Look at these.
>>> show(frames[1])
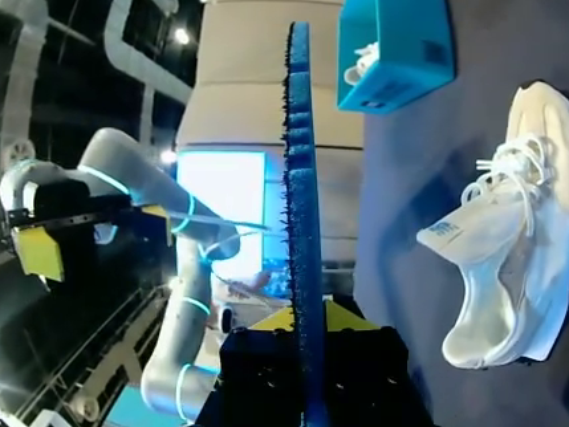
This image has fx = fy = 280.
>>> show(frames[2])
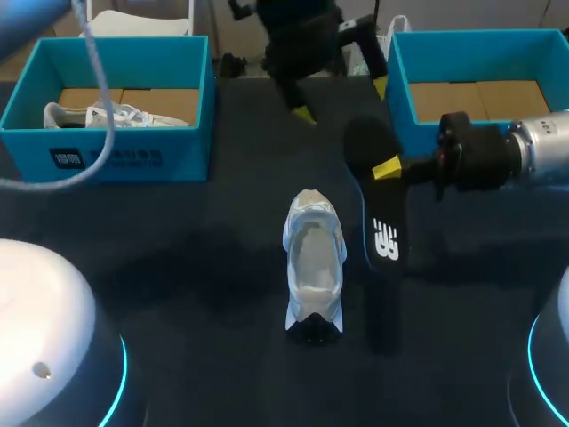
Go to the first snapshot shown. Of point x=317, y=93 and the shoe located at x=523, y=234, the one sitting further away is point x=317, y=93.
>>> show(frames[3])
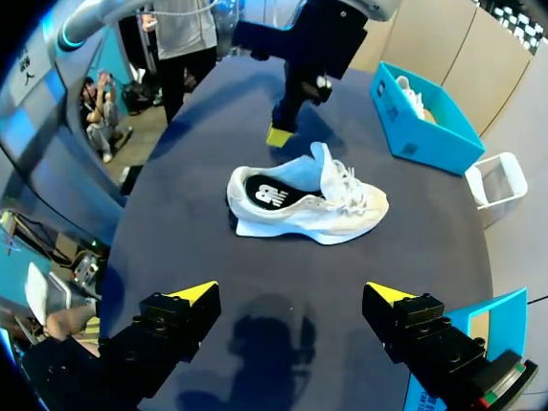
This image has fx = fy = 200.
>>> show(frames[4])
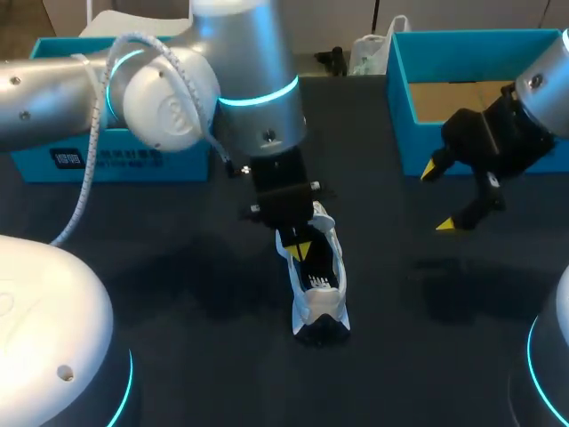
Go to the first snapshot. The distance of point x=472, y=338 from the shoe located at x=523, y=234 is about 13 cm.
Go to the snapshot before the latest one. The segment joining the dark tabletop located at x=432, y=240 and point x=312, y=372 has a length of 37 cm.
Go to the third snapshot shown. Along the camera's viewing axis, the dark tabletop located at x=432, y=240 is 35 cm out.
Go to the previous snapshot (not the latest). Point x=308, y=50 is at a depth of 14 cm.
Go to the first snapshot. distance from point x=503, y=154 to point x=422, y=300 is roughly 39 cm
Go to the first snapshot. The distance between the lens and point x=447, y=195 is 41 cm.
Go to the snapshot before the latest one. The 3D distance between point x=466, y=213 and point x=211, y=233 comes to 66 cm.
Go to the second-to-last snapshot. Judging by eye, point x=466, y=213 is 38 cm from the camera.
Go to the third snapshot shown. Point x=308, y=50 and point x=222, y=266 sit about 33 cm from each other.
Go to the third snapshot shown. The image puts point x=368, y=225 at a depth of 32 cm.
